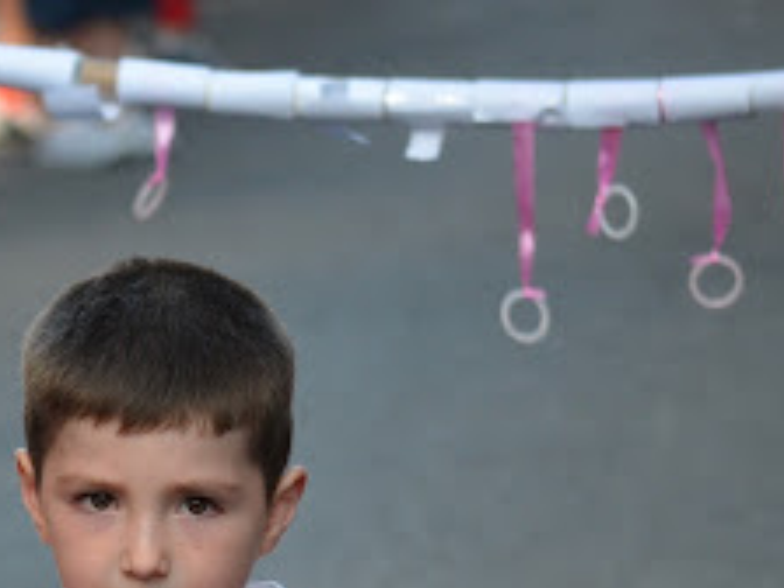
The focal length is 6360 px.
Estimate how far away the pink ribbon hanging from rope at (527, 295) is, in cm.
834.2
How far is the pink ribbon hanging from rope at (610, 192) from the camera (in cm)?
835.7
